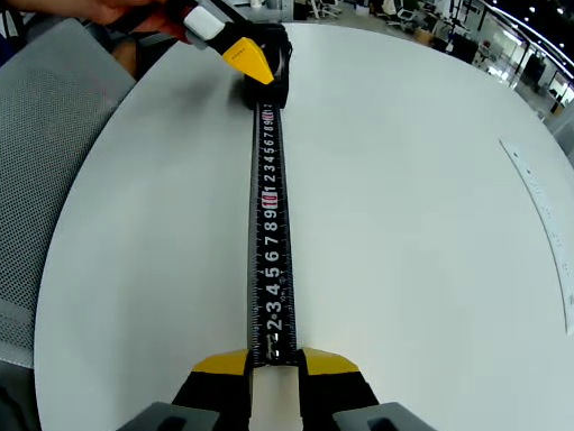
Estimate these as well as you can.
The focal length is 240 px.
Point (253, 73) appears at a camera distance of 18 centimeters.
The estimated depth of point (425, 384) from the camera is 11 centimeters.
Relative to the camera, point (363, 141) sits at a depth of 21 centimeters.
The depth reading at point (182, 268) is 14 centimeters.
